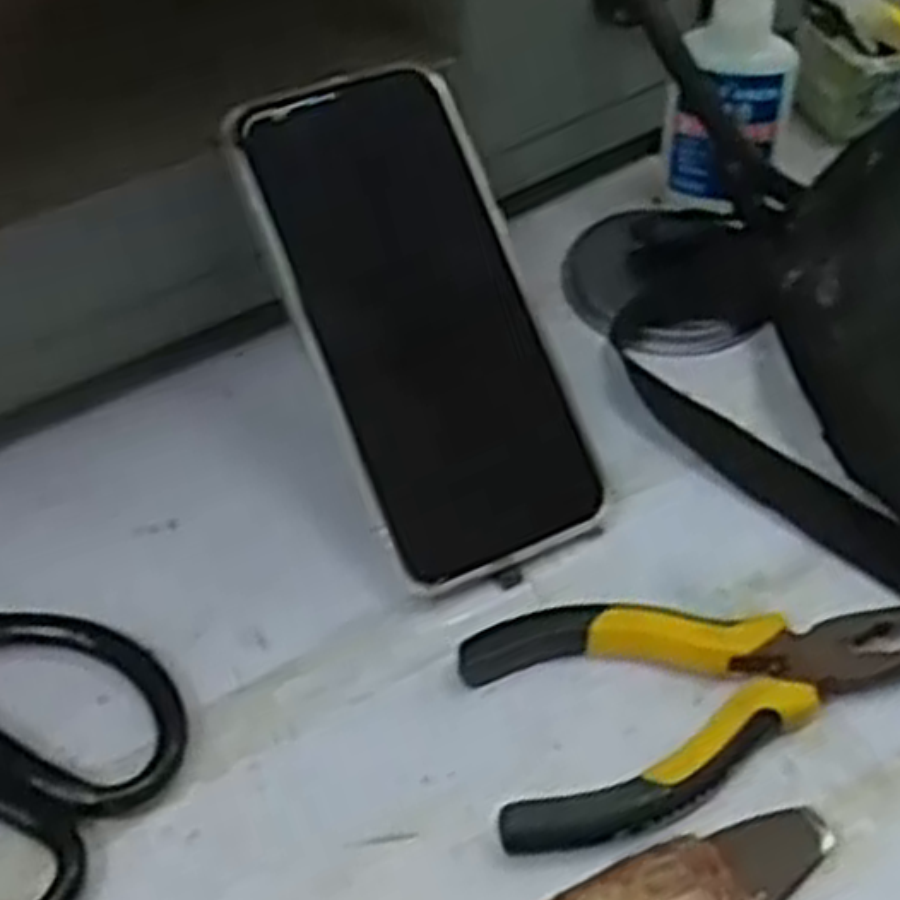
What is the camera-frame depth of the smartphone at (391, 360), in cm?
43.3
